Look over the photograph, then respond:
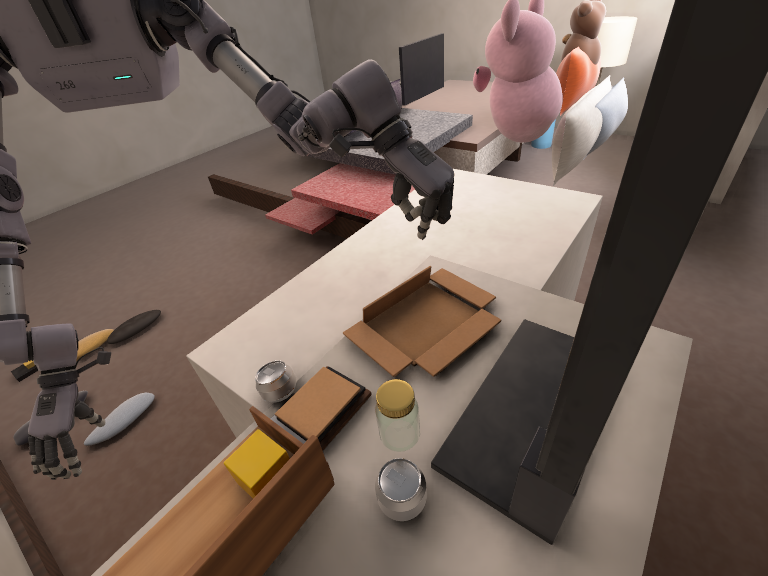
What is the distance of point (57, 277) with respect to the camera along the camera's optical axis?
269.6cm

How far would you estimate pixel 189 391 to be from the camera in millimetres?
1810

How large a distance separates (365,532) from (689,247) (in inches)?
101.70

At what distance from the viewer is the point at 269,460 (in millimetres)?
513

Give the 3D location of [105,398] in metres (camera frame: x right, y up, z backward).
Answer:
(-1.294, -0.513, -1.825)

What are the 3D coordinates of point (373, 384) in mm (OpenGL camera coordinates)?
(-19, -177, -720)

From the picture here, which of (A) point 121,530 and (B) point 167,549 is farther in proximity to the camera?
(A) point 121,530

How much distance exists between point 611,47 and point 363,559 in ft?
12.646

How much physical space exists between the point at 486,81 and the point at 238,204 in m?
2.392

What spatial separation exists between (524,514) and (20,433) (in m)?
2.088

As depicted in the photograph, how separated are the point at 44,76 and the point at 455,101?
315.5 centimetres

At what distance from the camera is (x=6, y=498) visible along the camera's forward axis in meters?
1.386

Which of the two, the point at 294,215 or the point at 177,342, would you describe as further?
the point at 294,215

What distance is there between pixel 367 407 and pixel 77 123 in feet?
13.976

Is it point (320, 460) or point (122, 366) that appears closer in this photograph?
point (320, 460)

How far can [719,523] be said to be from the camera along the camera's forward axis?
120.9 centimetres

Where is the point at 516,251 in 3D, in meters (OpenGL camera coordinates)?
(0.343, 0.095, -1.018)

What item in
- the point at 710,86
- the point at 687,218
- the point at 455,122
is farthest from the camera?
the point at 455,122

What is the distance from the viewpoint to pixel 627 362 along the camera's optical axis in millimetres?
283

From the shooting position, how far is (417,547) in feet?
1.676

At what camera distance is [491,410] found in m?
0.639

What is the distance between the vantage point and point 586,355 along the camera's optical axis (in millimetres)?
301

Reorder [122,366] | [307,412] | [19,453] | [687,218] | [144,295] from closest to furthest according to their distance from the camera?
[687,218] → [307,412] → [19,453] → [122,366] → [144,295]
